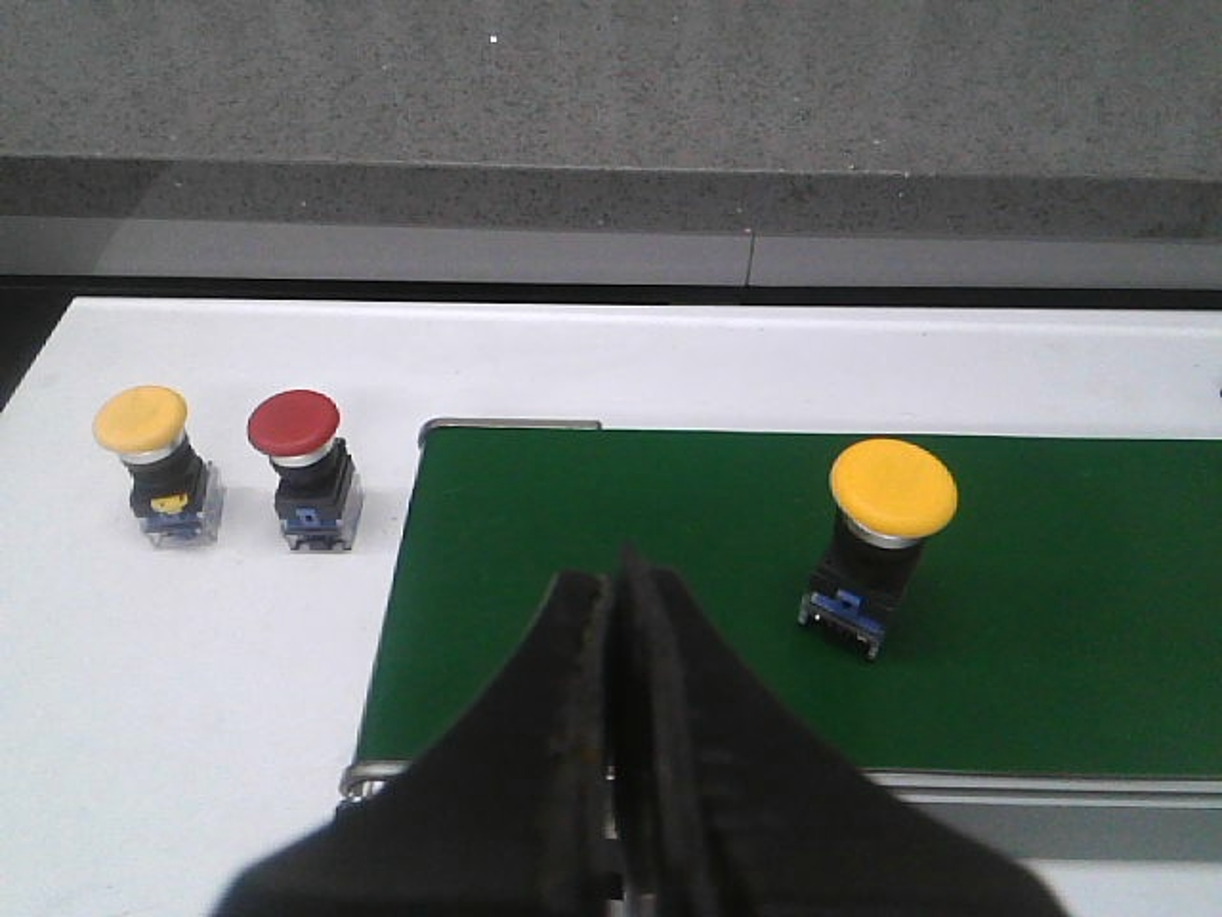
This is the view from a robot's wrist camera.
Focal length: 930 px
* **the yellow button at (892, 486) grasp width:** 1.5in.
* **width (the red button at (294, 421)):** 1.5in.
* **estimated depth of the yellow button at (892, 486):** 11.4in.
* **depth reading for the red button at (294, 421):** 15.9in.
